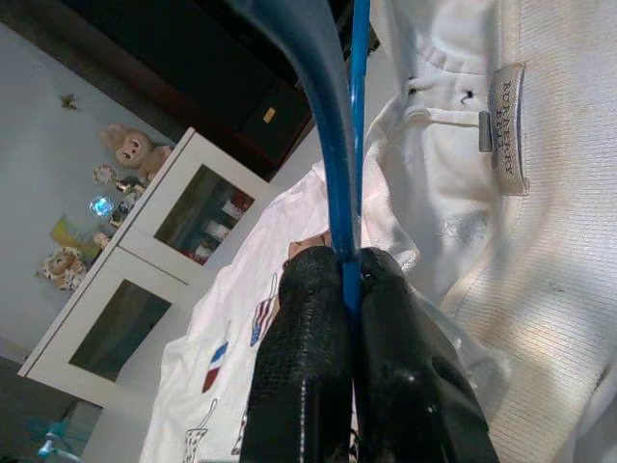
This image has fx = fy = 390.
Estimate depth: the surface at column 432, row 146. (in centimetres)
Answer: Its depth is about 18.2 centimetres.
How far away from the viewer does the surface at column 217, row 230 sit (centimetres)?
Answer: Roughly 118.7 centimetres from the viewpoint.
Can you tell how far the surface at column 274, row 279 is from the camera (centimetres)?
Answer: 40.7 centimetres or so.
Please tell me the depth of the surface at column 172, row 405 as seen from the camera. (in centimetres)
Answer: 43.4 centimetres, roughly.
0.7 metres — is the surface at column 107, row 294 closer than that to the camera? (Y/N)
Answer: N.
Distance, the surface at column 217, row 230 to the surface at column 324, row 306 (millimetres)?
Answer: approx 1154 millimetres
